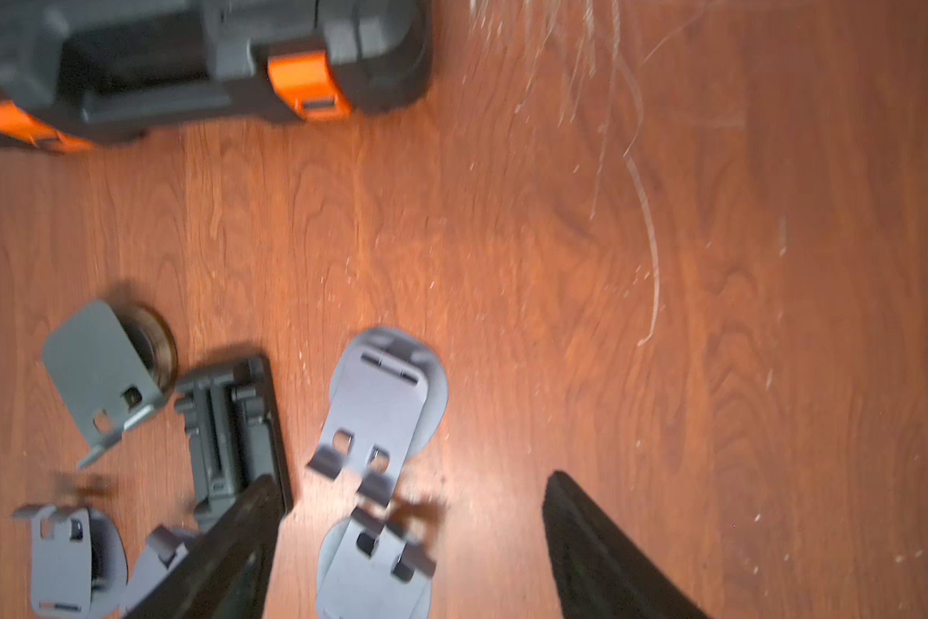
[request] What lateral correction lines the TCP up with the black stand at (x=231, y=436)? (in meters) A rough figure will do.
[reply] It comes to 0.13 m to the left.
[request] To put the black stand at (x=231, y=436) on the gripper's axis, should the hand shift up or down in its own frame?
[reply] It's down.
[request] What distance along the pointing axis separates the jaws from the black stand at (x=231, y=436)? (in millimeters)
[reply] The black stand at (x=231, y=436): 125 mm.
